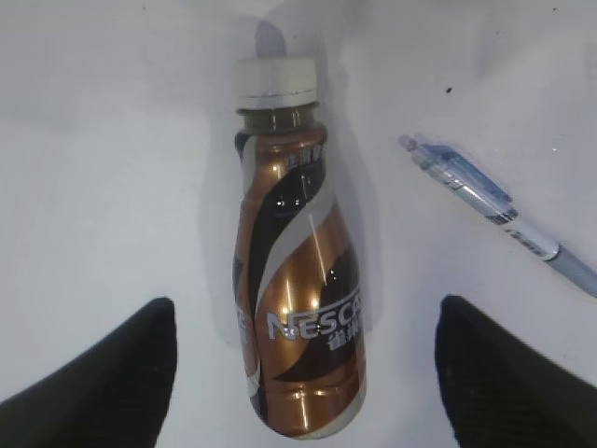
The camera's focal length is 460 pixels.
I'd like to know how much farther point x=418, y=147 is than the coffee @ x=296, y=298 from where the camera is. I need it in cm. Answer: 3.6
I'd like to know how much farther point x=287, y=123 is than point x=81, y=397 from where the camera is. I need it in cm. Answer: 9.6
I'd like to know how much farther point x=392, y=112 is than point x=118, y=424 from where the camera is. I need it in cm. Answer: 12.5
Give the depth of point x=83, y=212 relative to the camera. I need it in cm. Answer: 22.1
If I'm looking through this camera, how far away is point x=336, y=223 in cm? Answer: 18.7
